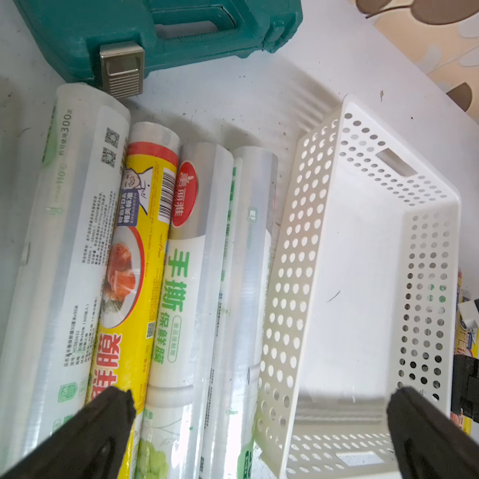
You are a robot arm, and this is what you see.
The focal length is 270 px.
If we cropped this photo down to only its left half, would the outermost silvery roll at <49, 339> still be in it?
yes
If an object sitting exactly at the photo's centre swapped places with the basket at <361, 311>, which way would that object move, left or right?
right
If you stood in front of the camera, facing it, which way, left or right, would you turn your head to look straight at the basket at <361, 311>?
left
